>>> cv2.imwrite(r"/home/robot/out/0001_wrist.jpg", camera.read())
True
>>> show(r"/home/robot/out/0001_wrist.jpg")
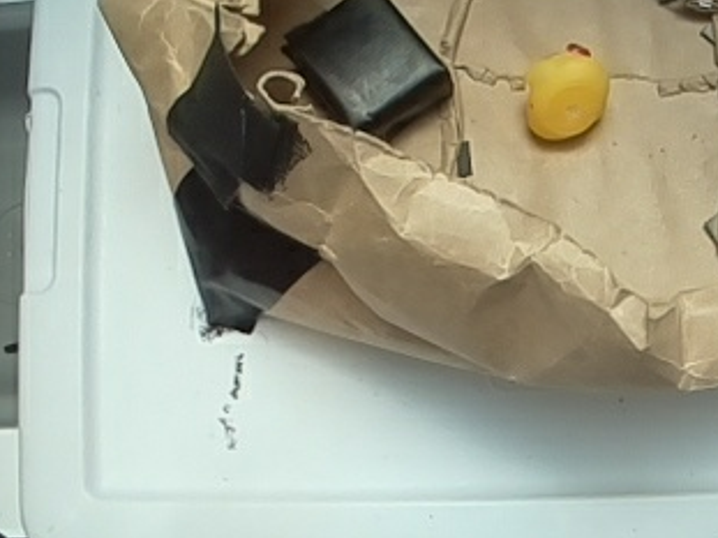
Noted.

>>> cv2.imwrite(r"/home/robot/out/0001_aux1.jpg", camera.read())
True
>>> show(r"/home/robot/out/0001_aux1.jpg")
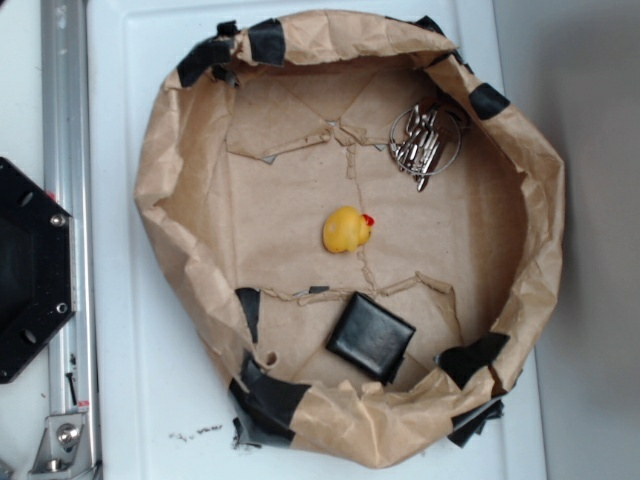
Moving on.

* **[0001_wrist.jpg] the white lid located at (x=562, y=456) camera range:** 11.2 in.
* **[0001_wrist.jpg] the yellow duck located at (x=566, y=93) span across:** 1.2 in.
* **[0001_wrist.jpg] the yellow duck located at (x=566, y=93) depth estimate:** 10.8 in.
